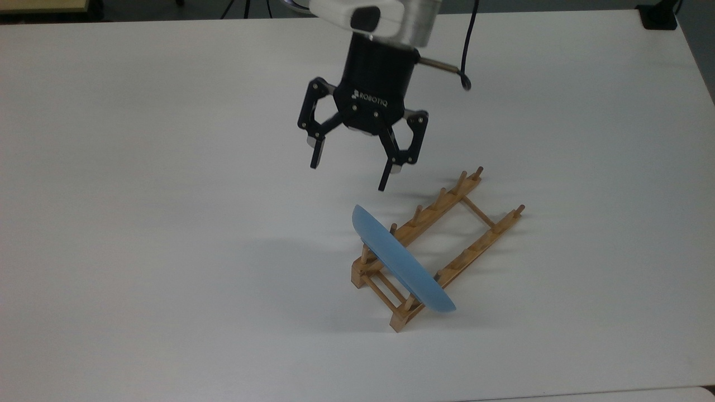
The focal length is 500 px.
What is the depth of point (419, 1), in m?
0.49
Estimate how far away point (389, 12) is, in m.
0.48
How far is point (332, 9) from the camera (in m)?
0.47
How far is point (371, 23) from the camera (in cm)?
48.0
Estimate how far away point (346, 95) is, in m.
0.56
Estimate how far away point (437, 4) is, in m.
0.50
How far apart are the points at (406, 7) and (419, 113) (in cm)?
11.9
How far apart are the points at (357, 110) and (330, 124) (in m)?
0.04
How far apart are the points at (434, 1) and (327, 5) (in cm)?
10.9
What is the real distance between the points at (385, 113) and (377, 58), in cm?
6.7
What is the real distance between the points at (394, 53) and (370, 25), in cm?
4.4
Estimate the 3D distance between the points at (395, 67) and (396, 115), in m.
0.06
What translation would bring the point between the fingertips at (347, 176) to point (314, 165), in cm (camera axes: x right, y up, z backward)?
-4.0, 1.3, 0.6
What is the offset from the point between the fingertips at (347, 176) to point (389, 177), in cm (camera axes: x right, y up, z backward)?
5.0, -0.3, 1.5
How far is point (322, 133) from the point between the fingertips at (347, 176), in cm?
6.2
